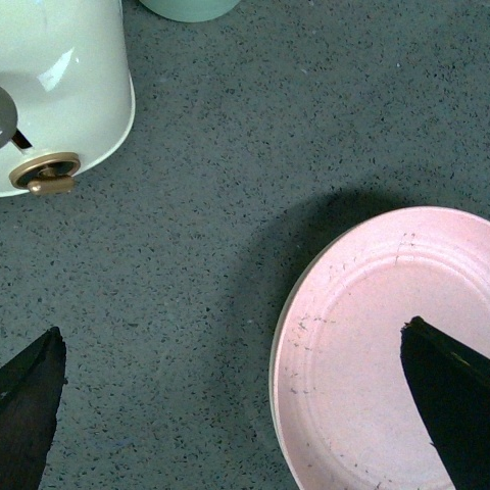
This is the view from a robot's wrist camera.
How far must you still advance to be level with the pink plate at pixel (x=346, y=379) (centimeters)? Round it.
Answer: 12 centimeters
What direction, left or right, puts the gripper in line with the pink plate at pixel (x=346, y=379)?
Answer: Right
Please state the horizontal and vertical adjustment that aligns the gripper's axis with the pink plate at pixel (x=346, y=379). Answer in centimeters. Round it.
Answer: 9 centimeters to the right and 14 centimeters down
